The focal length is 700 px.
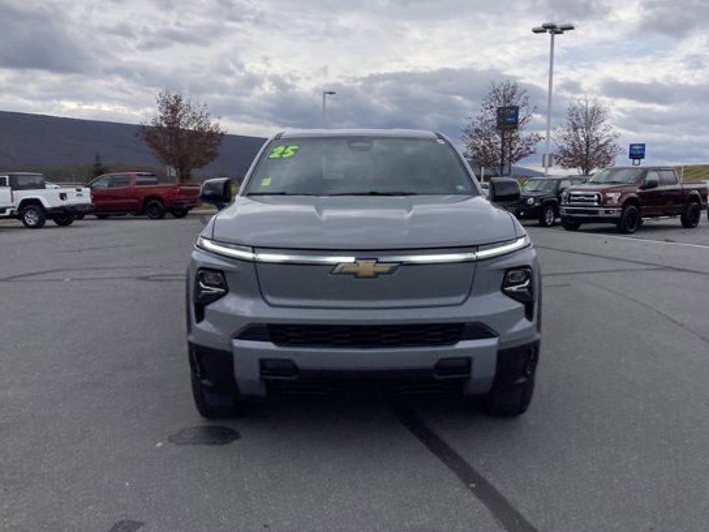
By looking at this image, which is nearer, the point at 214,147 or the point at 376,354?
the point at 376,354

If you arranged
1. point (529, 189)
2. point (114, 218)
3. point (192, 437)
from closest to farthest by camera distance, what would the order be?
1. point (192, 437)
2. point (529, 189)
3. point (114, 218)

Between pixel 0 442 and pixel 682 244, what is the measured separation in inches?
614

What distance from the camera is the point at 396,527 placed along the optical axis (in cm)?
294

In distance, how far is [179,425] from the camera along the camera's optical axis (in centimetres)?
412

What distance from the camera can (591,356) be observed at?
18.6 feet

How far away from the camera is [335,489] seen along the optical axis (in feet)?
10.8

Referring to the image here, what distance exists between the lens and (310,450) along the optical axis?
12.2 feet

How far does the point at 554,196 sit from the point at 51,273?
17252 mm

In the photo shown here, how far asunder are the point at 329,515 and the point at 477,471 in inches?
33.2

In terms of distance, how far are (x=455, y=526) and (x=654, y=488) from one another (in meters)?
1.05

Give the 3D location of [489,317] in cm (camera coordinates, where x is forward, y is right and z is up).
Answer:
(343, 66, -25)

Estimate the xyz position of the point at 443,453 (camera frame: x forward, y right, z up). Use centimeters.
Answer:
(370, 47, -98)

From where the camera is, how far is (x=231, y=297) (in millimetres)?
3500

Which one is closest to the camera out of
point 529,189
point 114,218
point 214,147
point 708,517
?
point 708,517

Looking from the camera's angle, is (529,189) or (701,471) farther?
(529,189)

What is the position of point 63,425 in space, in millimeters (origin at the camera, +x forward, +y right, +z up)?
(4150, -1704, -934)

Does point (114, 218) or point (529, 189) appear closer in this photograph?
point (529, 189)

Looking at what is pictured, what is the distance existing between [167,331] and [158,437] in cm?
271

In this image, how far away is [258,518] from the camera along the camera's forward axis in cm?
302

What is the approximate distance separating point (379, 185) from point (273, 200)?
756mm

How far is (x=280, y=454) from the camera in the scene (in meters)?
3.69

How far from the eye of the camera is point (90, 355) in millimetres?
5760
